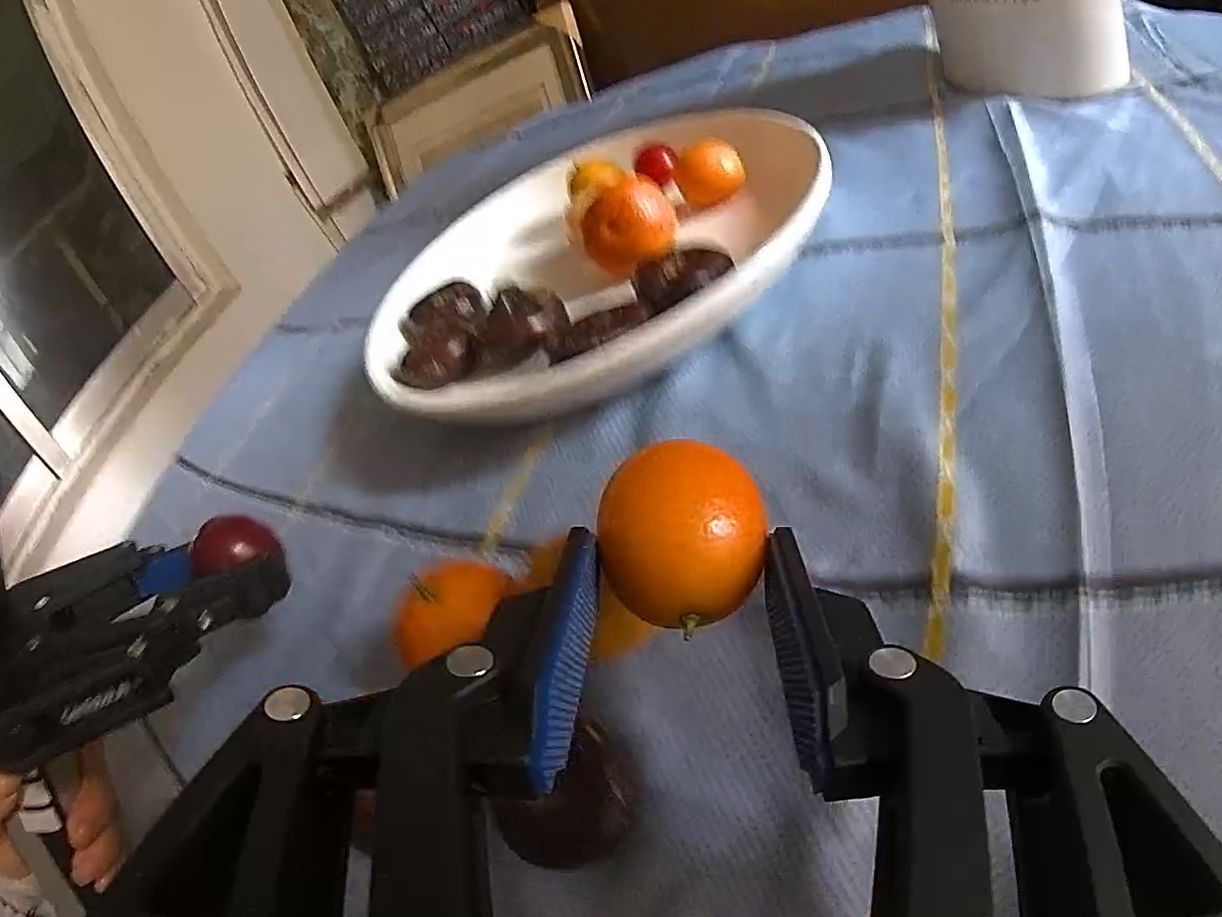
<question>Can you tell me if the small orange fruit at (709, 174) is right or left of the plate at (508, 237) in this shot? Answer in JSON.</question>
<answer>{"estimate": "right"}</answer>
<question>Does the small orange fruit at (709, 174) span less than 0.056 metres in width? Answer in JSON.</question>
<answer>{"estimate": true}</answer>
